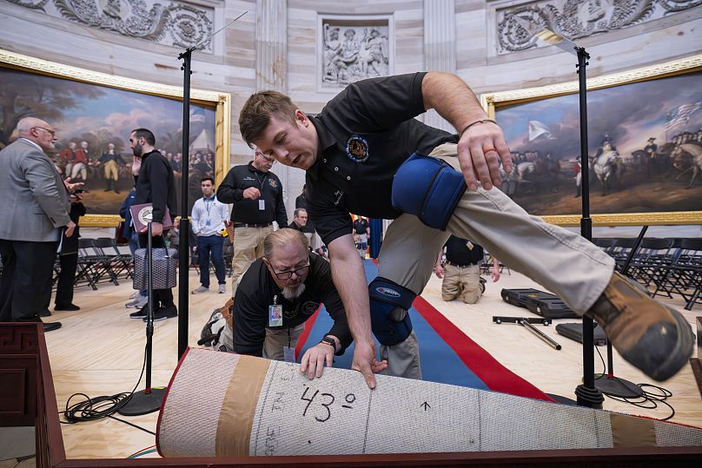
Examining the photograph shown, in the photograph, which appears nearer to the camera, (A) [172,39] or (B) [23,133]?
(B) [23,133]

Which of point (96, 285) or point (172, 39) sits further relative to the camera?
point (172, 39)

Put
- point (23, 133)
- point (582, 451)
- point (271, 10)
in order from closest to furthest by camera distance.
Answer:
point (582, 451) → point (23, 133) → point (271, 10)

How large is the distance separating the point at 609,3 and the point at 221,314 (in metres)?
10.2

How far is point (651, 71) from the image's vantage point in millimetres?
7688

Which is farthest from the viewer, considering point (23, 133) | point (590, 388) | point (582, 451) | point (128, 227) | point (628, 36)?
point (628, 36)

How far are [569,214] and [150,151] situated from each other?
8.53 metres

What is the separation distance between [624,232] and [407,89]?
8.76 m

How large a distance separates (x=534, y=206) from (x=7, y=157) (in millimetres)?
9261

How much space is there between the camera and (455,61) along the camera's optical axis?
382 inches

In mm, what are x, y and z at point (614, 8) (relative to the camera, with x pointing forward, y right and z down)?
(8234, 5595, -4793)

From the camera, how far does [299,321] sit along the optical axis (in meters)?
2.11

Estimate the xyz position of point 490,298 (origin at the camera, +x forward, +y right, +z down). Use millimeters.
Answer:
(4883, 1755, 809)

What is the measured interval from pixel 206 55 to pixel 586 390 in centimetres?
1001

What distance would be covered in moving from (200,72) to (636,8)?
9.52 metres

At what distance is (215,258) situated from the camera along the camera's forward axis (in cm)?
516

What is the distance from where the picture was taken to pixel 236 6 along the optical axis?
31.3 feet

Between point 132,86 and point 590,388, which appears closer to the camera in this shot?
point 590,388

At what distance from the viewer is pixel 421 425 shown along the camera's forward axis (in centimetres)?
91

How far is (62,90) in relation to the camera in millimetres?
7586

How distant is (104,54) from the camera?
26.6 ft

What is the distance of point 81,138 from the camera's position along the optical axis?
7824 millimetres

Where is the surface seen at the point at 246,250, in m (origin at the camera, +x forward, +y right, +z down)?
(3.95, -1.07, 0.17)
